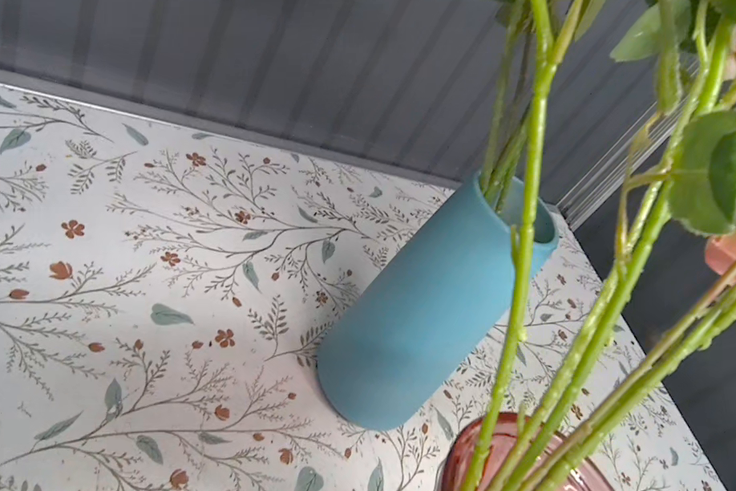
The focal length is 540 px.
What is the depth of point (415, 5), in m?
0.581
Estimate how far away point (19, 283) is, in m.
0.378
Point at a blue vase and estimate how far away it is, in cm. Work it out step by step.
Location: (439, 297)
Edges: (390, 262), (479, 342)
Apparent span = sqrt((479 - 390)^2 + (342 - 262)^2) = 120 px
Physical span ≈ 8.2 cm
Depth = focal length * physical span / apparent span = 540 * 8.2 / 120 = 36.9 cm
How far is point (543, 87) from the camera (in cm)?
16.0
